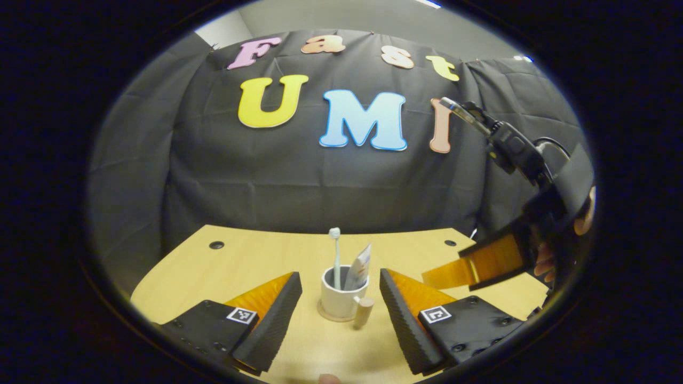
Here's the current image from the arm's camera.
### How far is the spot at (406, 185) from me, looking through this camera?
Roughly 0.838 metres from the viewpoint.

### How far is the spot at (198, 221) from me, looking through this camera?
Roughly 0.731 metres from the viewpoint.

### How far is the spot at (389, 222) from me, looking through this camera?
Roughly 0.867 metres from the viewpoint.

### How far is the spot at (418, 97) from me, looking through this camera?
Roughly 0.734 metres from the viewpoint.

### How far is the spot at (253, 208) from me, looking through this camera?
Roughly 0.775 metres from the viewpoint.

